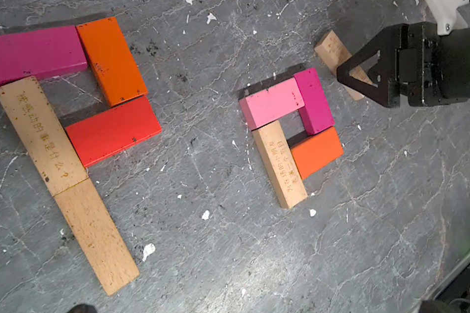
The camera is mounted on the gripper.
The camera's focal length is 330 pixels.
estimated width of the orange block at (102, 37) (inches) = 1.2
